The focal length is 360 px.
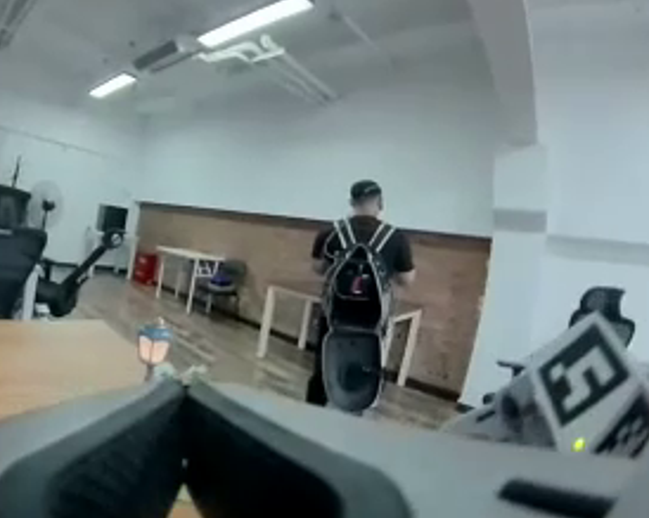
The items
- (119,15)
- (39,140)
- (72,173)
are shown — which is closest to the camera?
(119,15)

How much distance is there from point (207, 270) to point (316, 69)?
8.960 ft

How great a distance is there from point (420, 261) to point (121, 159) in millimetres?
4521

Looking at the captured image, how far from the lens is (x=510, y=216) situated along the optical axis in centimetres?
289.4

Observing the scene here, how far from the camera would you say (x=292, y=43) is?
11.140 feet

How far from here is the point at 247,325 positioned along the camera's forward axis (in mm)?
4165

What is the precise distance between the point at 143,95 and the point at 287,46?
2.731 meters

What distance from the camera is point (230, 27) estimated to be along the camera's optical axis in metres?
2.479

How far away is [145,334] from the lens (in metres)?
0.592

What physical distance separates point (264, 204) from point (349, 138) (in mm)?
1223

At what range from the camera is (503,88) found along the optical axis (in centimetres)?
195.1

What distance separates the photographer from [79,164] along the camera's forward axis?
431.5 cm

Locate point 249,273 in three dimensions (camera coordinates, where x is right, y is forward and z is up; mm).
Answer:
(-858, 4197, -179)

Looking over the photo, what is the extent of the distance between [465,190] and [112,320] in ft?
11.510

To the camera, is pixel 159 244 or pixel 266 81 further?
pixel 159 244

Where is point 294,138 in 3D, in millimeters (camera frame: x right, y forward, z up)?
(-286, 3957, 1362)

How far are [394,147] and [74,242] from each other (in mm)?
4585

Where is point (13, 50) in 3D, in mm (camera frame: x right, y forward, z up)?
(-4136, 3125, 2932)

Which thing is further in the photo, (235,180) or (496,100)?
(235,180)

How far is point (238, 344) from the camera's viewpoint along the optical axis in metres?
3.439

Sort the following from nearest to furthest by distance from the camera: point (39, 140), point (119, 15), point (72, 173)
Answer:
point (119, 15) → point (39, 140) → point (72, 173)

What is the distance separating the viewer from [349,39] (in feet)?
10.765
